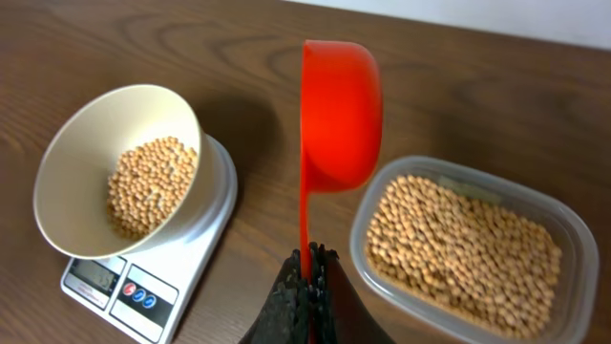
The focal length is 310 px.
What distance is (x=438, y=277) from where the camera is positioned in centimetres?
24.6

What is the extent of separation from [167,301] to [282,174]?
17.3 cm

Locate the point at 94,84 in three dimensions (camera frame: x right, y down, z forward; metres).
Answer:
(-0.315, -0.129, 0.464)

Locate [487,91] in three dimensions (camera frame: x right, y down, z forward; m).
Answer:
(0.204, -0.087, 0.340)

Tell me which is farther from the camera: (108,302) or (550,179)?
(108,302)

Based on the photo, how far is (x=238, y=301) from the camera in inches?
12.24

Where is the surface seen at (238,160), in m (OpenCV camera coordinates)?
(-0.077, -0.012, 0.369)

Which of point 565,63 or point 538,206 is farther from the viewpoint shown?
point 565,63

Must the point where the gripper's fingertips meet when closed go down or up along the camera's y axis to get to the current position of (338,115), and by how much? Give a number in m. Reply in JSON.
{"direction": "up", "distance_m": 0.052}

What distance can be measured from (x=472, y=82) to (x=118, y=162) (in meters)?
0.407

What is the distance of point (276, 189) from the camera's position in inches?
13.62

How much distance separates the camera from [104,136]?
32.9 cm

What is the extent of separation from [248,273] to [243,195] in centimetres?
8.5

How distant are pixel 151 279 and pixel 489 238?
0.318 metres

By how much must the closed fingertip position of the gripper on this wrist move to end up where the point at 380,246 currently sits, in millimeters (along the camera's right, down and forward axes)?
(63, 26, 154)

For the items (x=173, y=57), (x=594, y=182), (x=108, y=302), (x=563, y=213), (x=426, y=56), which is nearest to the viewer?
(x=563, y=213)

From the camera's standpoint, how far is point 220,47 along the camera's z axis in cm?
44.2

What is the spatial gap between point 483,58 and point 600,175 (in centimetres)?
16.5

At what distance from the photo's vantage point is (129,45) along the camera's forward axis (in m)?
0.481

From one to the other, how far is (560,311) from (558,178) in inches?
5.60

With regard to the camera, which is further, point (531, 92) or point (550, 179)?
point (531, 92)

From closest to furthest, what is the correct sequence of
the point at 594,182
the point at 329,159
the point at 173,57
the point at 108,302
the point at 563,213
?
1. the point at 329,159
2. the point at 563,213
3. the point at 594,182
4. the point at 108,302
5. the point at 173,57

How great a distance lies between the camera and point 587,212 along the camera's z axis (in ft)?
0.921

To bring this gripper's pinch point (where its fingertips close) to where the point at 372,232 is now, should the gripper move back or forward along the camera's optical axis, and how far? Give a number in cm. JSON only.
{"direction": "forward", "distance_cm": 15.6}

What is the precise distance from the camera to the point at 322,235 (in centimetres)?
31.9

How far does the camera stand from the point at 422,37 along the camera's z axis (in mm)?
381

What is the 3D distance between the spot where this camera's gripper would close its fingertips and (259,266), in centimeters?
23.8
